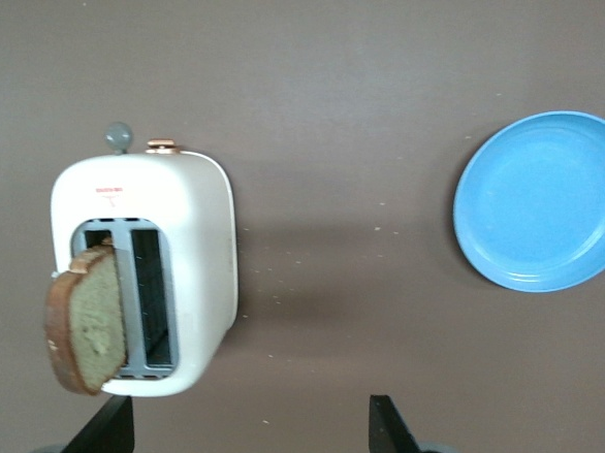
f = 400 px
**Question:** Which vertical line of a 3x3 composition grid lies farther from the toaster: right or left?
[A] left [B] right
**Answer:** [B] right

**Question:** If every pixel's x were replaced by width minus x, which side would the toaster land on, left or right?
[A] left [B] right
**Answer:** [B] right

